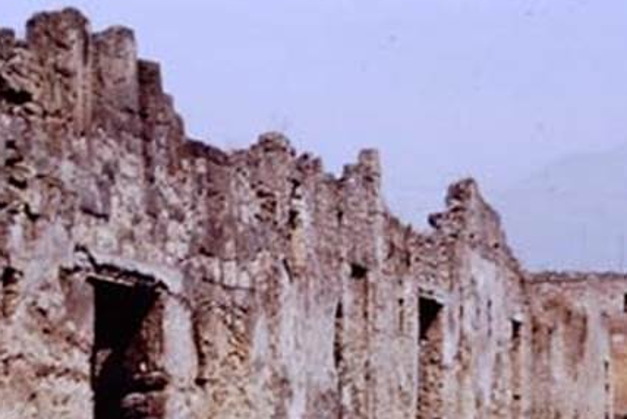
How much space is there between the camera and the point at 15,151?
9.41 meters

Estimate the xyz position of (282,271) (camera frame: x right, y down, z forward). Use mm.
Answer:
(-253, 500, 13789)

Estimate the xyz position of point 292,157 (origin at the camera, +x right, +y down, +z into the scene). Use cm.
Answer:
(-18, -43, 1420)

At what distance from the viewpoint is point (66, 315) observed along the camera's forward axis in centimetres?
990

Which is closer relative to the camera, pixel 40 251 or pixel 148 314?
pixel 40 251

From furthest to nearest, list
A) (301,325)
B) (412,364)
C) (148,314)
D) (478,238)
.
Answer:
(478,238) > (412,364) > (301,325) > (148,314)

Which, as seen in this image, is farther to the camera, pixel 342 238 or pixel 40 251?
pixel 342 238

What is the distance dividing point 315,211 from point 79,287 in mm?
4820

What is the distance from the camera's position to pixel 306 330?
14390 millimetres

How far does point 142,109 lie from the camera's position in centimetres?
1138

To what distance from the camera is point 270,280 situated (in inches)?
530

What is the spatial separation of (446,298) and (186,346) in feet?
26.7

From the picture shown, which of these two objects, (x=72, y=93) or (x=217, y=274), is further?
(x=217, y=274)

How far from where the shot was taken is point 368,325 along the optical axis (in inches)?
640

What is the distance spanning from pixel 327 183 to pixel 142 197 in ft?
13.5

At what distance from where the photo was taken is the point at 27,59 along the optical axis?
9.67 m

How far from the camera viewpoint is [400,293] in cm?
1762

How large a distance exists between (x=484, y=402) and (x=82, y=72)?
1206cm

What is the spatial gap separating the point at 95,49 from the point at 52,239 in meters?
1.53

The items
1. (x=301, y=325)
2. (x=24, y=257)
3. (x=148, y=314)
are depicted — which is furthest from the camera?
(x=301, y=325)

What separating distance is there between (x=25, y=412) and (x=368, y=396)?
23.5 ft

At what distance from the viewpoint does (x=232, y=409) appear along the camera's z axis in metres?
12.5

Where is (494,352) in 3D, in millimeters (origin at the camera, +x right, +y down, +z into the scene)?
(2332, 1844, 22197)
